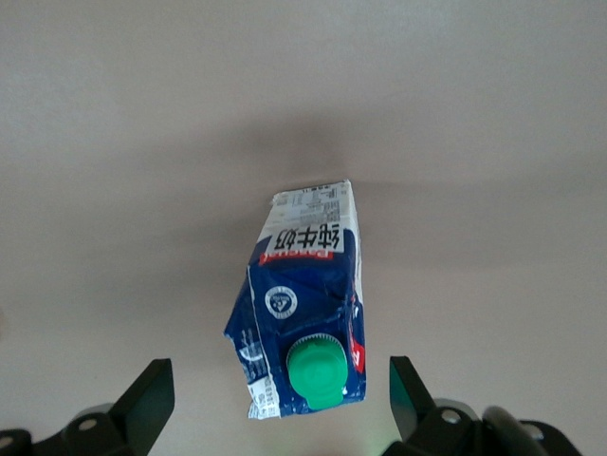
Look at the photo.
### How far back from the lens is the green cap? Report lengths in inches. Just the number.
7.4

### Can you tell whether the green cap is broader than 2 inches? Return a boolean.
false

